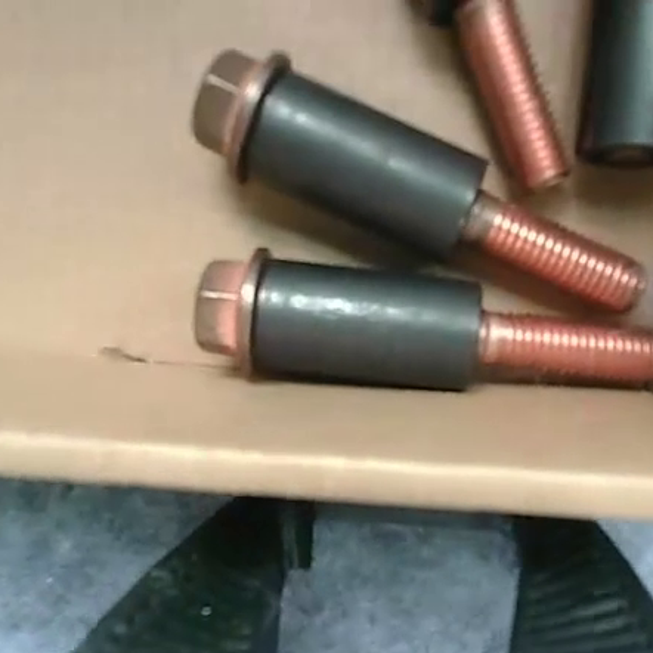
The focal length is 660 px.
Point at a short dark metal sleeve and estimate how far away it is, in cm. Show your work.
Location: (362, 325)
Opposite edges: (256, 316), (477, 336)
Apparent size = √((477 - 256)² + (336 - 316)²) = 222 px
Actual size ≈ 3.3 cm
Distance from the camera = focal length × actual size / apparent size = 660 × 3.3 / 222 = 9.8 cm
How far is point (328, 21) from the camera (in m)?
0.112
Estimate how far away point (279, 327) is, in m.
0.100
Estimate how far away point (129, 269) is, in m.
0.118
